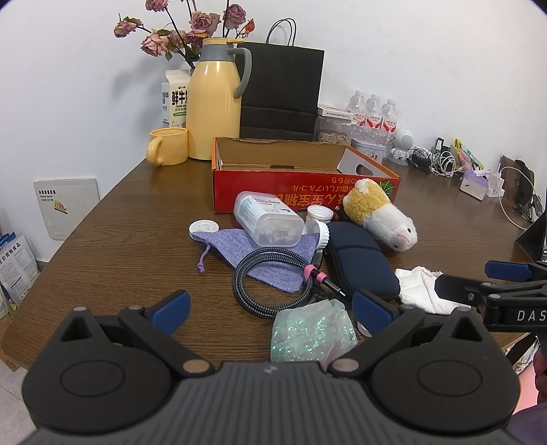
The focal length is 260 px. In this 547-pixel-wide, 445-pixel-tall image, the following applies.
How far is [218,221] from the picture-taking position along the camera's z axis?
0.37 metres

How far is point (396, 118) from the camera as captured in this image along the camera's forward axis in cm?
76.4

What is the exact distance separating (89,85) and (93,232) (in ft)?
2.48

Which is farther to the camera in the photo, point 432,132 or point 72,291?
point 432,132

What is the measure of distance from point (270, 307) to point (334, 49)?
82.5 cm

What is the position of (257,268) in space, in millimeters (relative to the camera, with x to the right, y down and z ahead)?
(-16, 44, 282)

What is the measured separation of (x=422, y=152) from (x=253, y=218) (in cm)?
82.0

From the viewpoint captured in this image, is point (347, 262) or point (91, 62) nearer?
point (347, 262)

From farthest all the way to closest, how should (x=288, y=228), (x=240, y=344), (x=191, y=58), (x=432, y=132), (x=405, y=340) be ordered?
(x=432, y=132)
(x=191, y=58)
(x=288, y=228)
(x=240, y=344)
(x=405, y=340)

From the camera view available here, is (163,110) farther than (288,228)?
Yes

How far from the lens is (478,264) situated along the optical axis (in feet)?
1.10

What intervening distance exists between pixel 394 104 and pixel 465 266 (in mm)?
664

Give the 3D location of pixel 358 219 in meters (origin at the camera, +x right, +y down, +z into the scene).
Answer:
(0.117, -0.013, 0.334)

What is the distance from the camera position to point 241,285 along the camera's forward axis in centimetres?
25.0

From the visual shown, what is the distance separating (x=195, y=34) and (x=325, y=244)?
58.0cm

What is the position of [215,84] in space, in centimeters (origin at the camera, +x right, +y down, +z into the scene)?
(-13.0, -33.0, 51.0)

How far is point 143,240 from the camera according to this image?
0.31m

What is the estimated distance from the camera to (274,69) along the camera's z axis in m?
0.62

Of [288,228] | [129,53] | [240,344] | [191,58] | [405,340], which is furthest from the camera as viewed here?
[129,53]

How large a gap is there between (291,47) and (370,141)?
39.9 cm

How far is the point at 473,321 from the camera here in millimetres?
69

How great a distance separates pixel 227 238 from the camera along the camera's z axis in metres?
0.30

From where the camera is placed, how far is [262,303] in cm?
24.7
